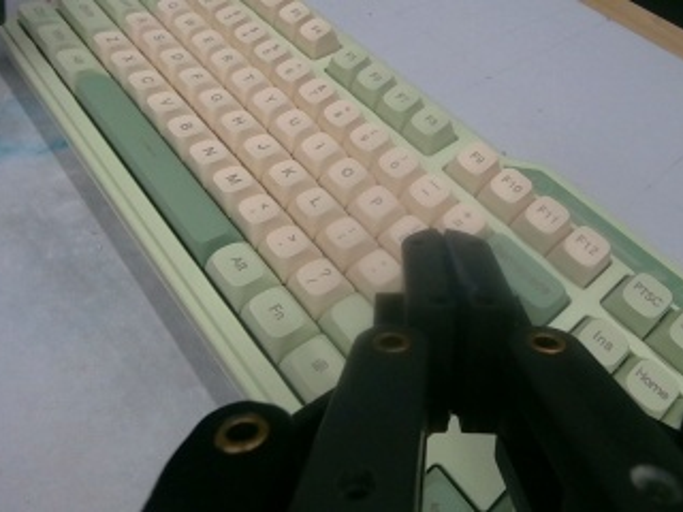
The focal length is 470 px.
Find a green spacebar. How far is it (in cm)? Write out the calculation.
Location: (203, 229)
Opposite edges: (134, 178), (172, 150)
Apparent span = sqrt((172 - 134)^2 + (178 - 150)^2) = 47 px
Real span ≈ 1.8 cm
Depth = focal length * real span / apparent span = 470 * 1.8 / 47 = 18.0 cm
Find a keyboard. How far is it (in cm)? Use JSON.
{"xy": [276, 158], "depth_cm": 19.2}
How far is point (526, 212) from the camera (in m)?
0.18
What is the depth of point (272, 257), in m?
0.17
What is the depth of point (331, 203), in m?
0.18
